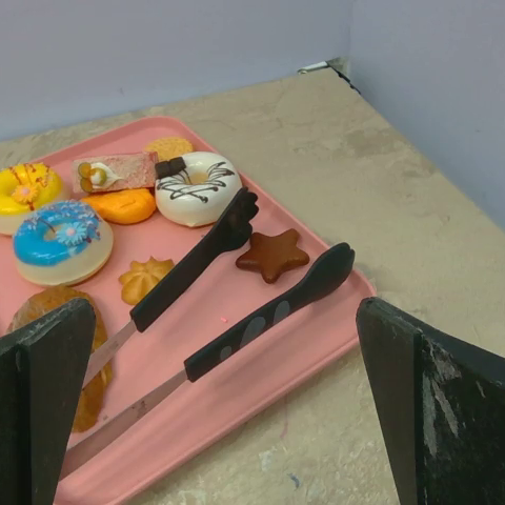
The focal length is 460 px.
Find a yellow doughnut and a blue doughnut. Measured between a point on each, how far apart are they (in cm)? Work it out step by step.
Yellow doughnut: at (24, 188), depth ≈ 34.6 cm
Blue doughnut: at (67, 216), depth ≈ 32.1 cm
Offset across the image ≈ 4.8 cm
Depth offset = 34.6 - 32.1 = 2.5 cm
Total distance = √(offset across the image² + depth offset²) = √(4.8² + 2.5²) = 5.4 cm
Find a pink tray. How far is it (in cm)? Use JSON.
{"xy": [213, 404], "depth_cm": 25.1}
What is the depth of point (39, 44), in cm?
45.1
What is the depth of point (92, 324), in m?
0.152
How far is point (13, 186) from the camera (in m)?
0.362
